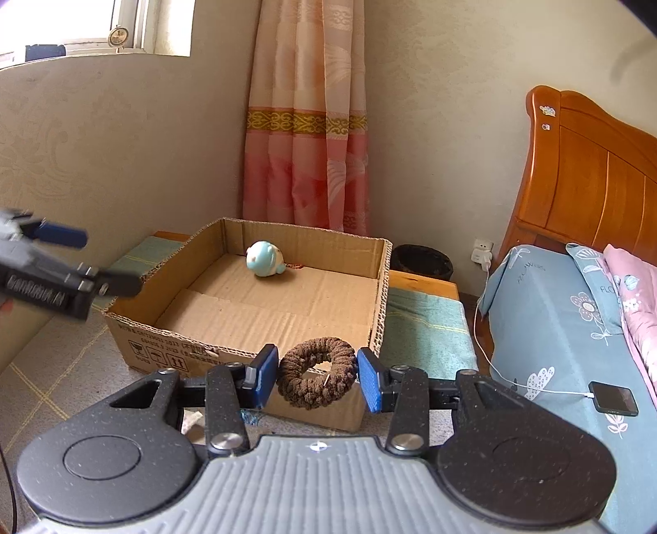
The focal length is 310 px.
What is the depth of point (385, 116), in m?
1.008
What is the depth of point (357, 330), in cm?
33.2
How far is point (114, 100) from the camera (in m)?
0.344
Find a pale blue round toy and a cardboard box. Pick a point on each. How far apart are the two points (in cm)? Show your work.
Pale blue round toy: at (263, 256), depth ~ 39.7 cm
Cardboard box: at (201, 310), depth ~ 34.1 cm
Offset across the image ~ 9.3 cm
Depth offset = 39.7 - 34.1 = 5.6 cm
Straight-line distance = sqrt(offset across the image**2 + depth offset**2) = sqrt(9.3**2 + 5.6**2) = 10.9 cm
